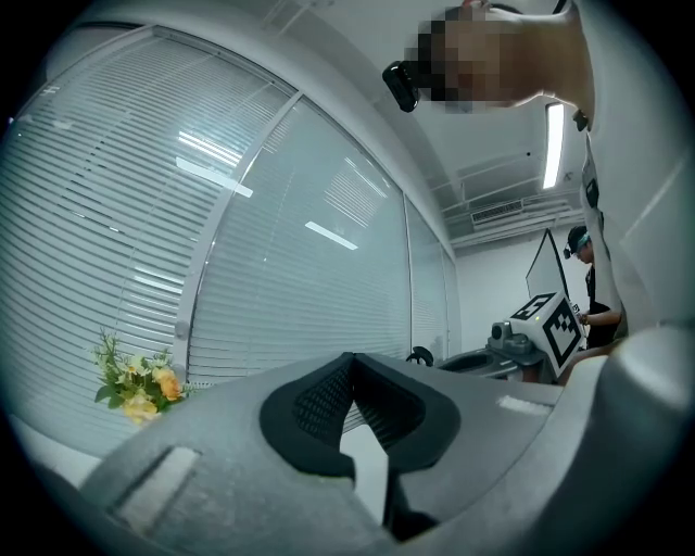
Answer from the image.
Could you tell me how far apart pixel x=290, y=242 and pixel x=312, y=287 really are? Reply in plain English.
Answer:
Measured in 3D, the distance from pixel x=290, y=242 to pixel x=312, y=287 is 17 cm.
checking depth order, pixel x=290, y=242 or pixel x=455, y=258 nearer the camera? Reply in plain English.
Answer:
Depth-wise, of pixel x=290, y=242 and pixel x=455, y=258, the nearer is pixel x=290, y=242.
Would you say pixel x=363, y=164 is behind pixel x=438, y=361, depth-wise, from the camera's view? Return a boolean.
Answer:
False
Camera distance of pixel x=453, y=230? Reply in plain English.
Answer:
Pixel x=453, y=230 has a depth from the camera of 287 cm.
